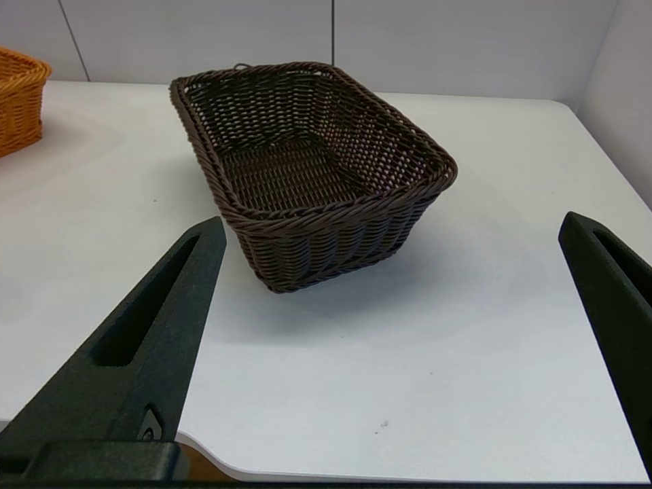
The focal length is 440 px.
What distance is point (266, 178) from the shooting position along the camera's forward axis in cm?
58.5

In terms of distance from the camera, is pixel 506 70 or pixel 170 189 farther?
pixel 506 70

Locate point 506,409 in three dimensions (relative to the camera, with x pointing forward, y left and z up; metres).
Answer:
(0.357, -0.151, -0.137)

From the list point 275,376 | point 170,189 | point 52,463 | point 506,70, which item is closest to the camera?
point 52,463

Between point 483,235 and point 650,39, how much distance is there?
432 millimetres

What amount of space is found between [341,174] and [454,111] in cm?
33.0

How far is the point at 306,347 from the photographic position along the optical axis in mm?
397

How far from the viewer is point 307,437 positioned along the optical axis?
33.3 cm

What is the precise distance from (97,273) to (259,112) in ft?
1.051

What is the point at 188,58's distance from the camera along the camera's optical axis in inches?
31.37

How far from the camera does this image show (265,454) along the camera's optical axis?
321 mm

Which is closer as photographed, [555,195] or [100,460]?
[100,460]

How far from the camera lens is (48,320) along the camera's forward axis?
15.94 inches

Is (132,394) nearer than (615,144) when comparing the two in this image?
Yes

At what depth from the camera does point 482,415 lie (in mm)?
352

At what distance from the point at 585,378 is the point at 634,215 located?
1.008 feet

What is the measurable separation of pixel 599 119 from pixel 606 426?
0.607m

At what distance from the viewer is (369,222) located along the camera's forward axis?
0.406 m

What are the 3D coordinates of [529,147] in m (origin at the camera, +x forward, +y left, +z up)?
(0.711, -0.330, 0.158)

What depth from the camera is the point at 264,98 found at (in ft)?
2.063

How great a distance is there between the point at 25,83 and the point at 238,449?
0.597 meters

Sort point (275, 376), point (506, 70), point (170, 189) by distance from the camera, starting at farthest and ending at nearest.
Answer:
point (506, 70)
point (170, 189)
point (275, 376)

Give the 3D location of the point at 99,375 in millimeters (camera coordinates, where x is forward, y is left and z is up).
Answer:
(78, 42, -25)
